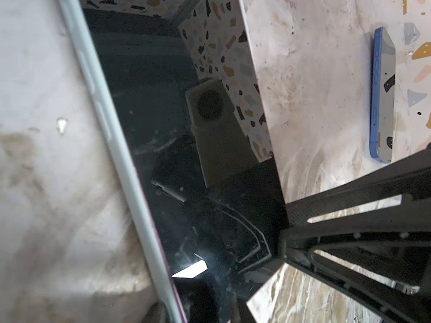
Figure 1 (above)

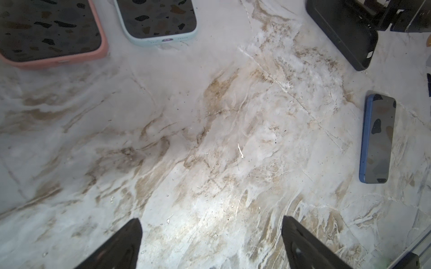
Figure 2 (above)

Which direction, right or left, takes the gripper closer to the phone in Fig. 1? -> right
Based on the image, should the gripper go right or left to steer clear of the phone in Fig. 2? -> left
